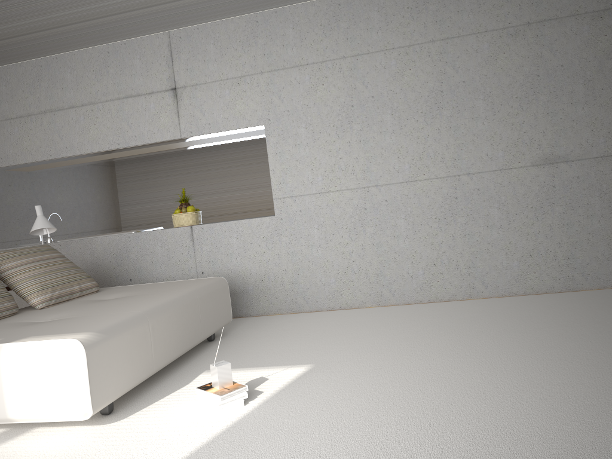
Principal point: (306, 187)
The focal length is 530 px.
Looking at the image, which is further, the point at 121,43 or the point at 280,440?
the point at 121,43

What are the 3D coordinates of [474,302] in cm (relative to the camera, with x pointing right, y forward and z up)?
(156, 487, -106)

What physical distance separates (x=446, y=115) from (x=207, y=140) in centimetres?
266

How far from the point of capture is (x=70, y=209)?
898 cm

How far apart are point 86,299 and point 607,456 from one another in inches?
154

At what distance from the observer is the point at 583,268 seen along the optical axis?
4813 mm

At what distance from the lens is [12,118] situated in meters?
6.17

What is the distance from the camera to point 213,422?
2.80 metres

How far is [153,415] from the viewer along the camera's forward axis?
119 inches

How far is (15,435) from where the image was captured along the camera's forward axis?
2.96m

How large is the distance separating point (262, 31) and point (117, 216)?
618 cm

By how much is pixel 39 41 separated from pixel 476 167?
4.66 meters

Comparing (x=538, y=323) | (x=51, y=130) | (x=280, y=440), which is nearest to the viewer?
(x=280, y=440)

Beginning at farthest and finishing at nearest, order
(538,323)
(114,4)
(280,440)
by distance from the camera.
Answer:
1. (114,4)
2. (538,323)
3. (280,440)

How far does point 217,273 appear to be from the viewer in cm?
559

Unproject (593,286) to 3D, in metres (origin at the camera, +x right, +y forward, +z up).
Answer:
(2.61, 4.79, -0.90)

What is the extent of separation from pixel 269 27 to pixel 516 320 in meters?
3.64

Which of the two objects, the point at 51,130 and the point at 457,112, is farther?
the point at 51,130

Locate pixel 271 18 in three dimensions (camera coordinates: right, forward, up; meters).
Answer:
(-0.36, 5.48, 1.75)

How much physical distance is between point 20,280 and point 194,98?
2.47 m

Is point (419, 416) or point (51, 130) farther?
point (51, 130)

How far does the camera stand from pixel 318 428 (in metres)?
2.56

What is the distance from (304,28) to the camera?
5404mm
